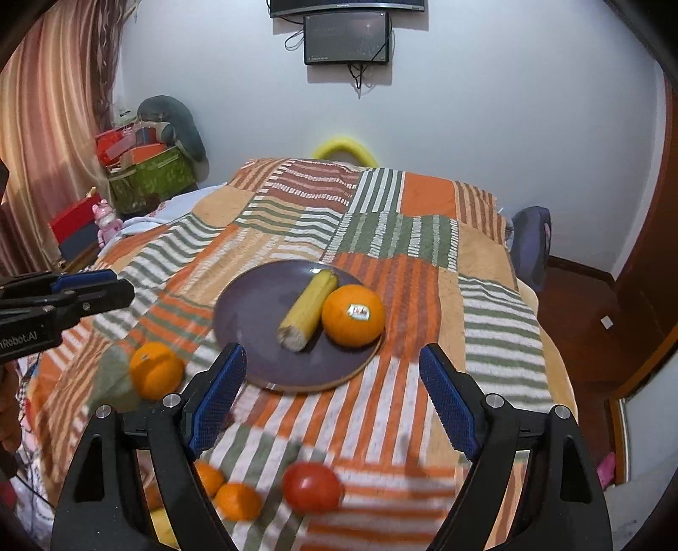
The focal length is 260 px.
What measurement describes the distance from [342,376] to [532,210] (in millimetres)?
1341

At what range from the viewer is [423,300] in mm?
328

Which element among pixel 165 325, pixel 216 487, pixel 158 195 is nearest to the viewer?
pixel 216 487

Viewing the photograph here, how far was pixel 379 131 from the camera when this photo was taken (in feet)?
3.70

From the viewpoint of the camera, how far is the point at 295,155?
4.301ft

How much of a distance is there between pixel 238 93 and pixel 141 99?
34.44 inches

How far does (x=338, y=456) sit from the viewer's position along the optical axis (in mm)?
195

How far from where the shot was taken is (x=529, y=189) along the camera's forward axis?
3.481ft

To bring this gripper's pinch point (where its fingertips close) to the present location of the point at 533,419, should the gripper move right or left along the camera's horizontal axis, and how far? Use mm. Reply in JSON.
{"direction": "right", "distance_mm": 66}

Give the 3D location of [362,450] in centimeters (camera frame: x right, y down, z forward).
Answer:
(2.7, 15.2, 19.9)

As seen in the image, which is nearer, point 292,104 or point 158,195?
point 158,195

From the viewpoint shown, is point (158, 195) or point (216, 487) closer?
point (216, 487)

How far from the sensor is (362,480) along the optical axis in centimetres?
17.7

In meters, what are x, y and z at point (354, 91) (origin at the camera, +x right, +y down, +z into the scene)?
(0.110, -0.905, 1.018)

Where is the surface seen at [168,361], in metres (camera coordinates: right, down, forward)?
(-0.167, 0.083, 0.222)

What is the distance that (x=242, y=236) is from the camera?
440 millimetres

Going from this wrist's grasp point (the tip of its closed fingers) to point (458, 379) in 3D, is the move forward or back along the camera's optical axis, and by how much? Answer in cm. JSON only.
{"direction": "back", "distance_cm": 4.6}

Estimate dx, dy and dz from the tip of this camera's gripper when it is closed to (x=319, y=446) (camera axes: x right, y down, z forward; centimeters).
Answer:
(-1.2, 11.0, 7.0)

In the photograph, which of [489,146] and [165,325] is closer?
[165,325]

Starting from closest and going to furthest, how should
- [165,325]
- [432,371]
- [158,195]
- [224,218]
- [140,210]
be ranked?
1. [432,371]
2. [165,325]
3. [224,218]
4. [158,195]
5. [140,210]

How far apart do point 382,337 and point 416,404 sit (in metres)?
0.09

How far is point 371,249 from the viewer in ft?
1.35

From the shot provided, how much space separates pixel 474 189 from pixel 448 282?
31.5 centimetres

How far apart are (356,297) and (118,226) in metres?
1.01

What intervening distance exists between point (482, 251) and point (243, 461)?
1.519 feet

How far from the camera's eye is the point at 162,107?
1050mm

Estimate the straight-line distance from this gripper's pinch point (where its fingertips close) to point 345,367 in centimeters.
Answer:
13.0
